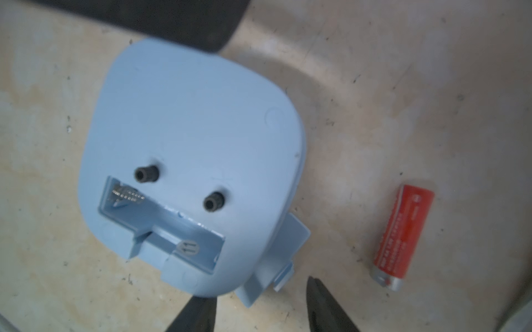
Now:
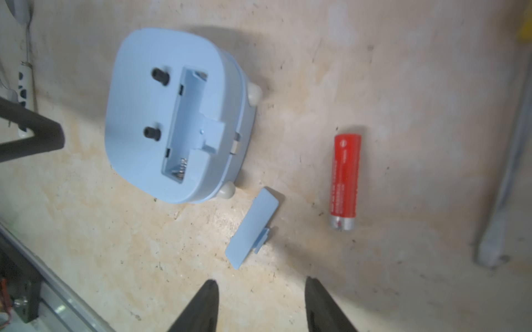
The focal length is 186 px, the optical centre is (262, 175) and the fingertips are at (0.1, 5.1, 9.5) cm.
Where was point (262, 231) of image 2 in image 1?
[288, 265]
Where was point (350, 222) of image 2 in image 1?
[399, 282]
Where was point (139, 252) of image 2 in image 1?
[98, 256]
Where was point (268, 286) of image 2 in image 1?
[278, 325]
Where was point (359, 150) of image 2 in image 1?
[428, 208]
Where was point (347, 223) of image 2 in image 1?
[396, 284]
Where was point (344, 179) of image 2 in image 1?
[406, 237]
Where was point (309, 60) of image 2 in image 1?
[390, 85]
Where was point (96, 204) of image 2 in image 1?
[30, 176]
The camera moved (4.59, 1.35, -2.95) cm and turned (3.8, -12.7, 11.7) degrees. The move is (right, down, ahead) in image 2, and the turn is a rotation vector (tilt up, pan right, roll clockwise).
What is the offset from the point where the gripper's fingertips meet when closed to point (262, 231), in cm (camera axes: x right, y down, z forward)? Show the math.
Match in image 1: (288, 265)
Lens distortion: small
With the camera's turn undone = (288, 265) rotated by (-3.8, 12.7, -11.7) degrees = (355, 275)
Disparity in x = 355 - 262 = 93 px
Pixels from centre = 355 - 262 = 93 px
Depth = (focal length * move right - pixels from centre * move ahead) / disparity = (186 * 4.59 - 93 * (-2.95)) / 93 = (853.74 - (-274.35)) / 93 = 1128.09 / 93 = 12.1 cm
Right of the camera: about 0.0 cm
Down from the camera: about 3.4 cm
Offset = (right, down, depth) - fingertips = (0.0, 3.4, 12.1) - (0.1, 5.1, 9.5) = (-0.1, -1.7, 2.6) cm
Between the fingers? no
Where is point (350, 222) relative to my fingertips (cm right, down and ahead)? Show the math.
Match in image 1: (399, 282)
Lens distortion: small
With the camera's turn undone = (399, 282) rotated by (-3.8, 12.7, -11.7) degrees = (514, 284)
Disparity in x = 514 - 350 = 164 px
Pixels from centre = 514 - 262 = 252 px
Depth = (focal length * move right - pixels from centre * move ahead) / disparity = (186 * 4.59 - 252 * (-2.95)) / 164 = (853.74 - (-743.4)) / 164 = 1597.14 / 164 = 9.7 cm
Right of the camera: about 4.6 cm
Down from the camera: about 2.3 cm
Offset = (right, down, depth) - fingertips = (4.6, 2.3, 9.7) - (0.1, 5.1, 9.5) = (4.5, -2.8, 0.2) cm
Between the fingers? no
